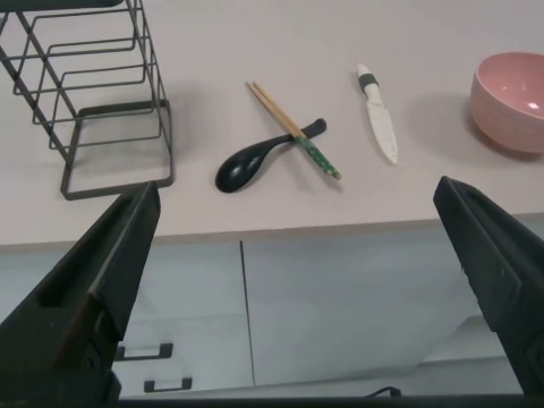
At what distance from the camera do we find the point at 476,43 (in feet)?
2.185

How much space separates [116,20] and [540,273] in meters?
0.748

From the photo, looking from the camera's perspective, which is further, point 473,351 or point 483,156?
point 473,351

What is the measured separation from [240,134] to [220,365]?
511 mm

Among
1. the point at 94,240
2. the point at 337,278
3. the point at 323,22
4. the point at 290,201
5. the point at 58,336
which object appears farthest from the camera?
the point at 323,22

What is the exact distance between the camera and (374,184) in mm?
404

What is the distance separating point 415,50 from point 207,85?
0.368m

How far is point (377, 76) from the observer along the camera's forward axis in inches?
22.29

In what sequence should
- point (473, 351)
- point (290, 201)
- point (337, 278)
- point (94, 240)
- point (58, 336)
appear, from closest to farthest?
point (58, 336), point (94, 240), point (290, 201), point (337, 278), point (473, 351)

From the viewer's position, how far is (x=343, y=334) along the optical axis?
0.670 meters

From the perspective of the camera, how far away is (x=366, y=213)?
0.374 m

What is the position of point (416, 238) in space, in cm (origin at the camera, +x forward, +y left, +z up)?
(42.0, -16.4, -3.9)

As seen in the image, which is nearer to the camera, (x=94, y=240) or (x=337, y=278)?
(x=94, y=240)

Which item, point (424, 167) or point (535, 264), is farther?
point (424, 167)

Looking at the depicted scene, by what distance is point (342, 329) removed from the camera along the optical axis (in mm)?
642

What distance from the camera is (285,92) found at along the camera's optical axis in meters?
0.522

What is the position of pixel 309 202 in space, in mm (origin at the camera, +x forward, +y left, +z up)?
(381, -39, 2)

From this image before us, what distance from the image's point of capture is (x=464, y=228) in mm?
109

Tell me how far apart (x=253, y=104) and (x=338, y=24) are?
1.038 ft

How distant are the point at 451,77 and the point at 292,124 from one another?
0.306 metres

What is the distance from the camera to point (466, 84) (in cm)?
56.3

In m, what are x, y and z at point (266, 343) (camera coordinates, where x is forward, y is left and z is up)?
(0.664, 0.010, -0.253)

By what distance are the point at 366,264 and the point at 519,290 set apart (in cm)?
38.4
